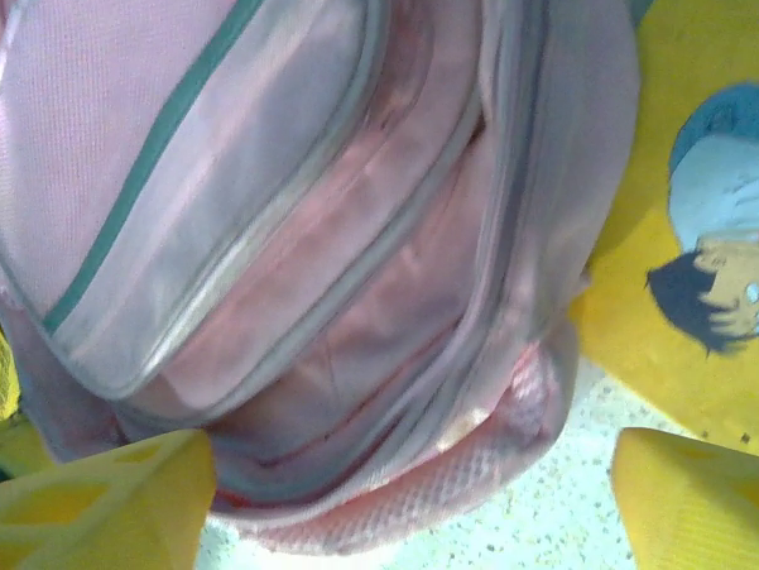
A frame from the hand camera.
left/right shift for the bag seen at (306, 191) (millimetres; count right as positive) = -33
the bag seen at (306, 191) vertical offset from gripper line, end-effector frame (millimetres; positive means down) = -25
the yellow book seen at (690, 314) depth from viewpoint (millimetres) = 160
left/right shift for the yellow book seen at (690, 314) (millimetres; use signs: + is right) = +91
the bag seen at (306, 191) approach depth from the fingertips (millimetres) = 84
